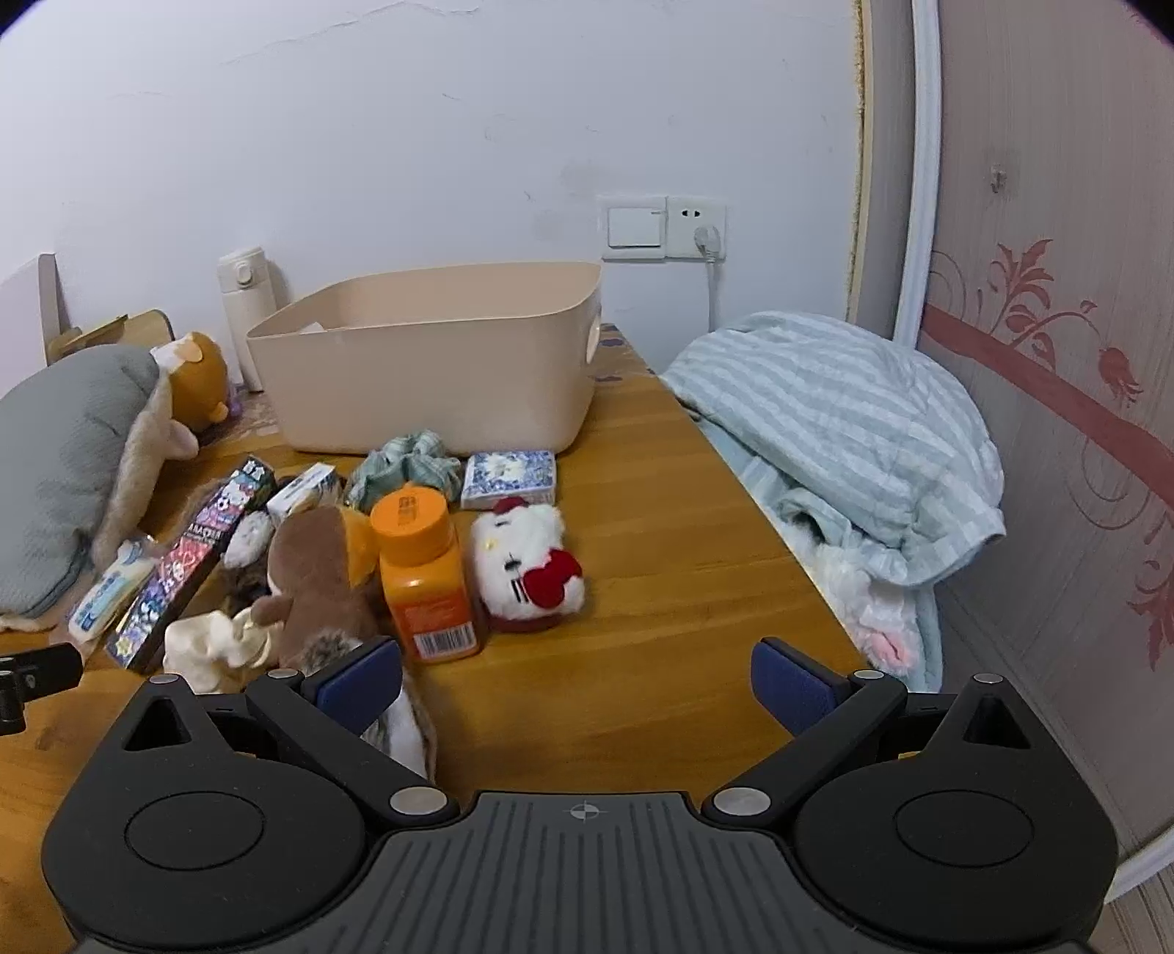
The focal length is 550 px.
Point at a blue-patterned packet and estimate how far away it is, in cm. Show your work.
Location: (509, 478)
Opposite edges: (463, 482), (557, 478)
Size in pixels = sqrt((557 - 463)^2 + (482 - 478)^2) = 94 px
Physical size: about 6.7 cm
Distance = focal length * physical size / size in pixels = 550 * 6.7 / 94 = 39.2 cm
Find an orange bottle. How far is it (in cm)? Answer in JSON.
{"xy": [425, 579], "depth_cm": 24.0}
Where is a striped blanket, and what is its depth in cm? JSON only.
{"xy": [843, 434], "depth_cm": 44.0}
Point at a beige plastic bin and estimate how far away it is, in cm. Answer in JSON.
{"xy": [434, 374], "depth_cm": 37.3}
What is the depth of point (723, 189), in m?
0.630
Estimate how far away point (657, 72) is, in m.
0.519
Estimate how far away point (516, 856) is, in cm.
4.9
